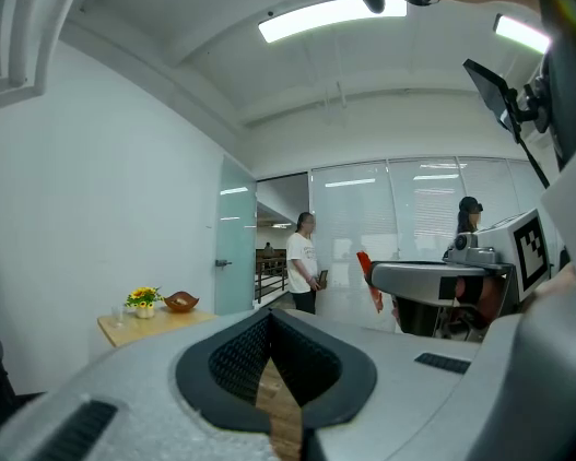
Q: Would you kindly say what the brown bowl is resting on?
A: The brown bowl is on the wooden table.
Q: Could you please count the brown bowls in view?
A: There is one brown bowl.
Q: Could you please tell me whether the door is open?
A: Yes, it is open.
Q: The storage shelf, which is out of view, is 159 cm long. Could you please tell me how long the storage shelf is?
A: The storage shelf is 159 cm long.
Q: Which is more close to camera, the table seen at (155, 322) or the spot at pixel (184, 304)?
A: The table seen at (155, 322).
